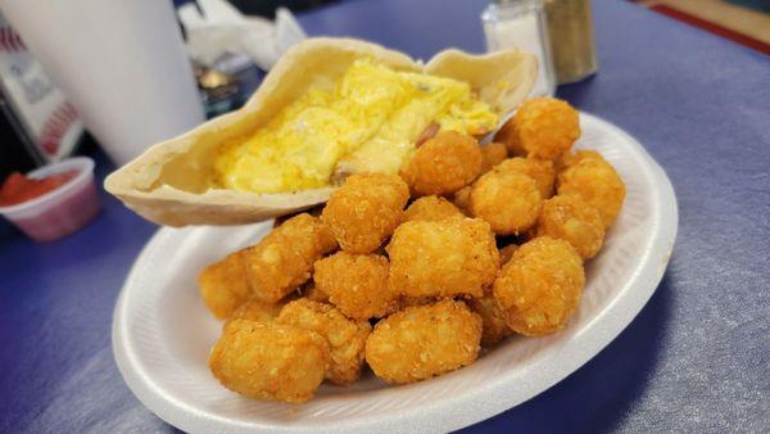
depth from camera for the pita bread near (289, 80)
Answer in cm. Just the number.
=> 33.2
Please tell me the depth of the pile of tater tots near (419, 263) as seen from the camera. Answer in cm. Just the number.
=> 26.0
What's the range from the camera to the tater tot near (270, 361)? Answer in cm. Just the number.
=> 25.3
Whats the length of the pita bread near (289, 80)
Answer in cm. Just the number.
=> 16.0
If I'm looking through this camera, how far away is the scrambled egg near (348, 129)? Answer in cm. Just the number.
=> 32.0
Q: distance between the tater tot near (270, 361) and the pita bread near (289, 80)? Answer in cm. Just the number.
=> 12.2
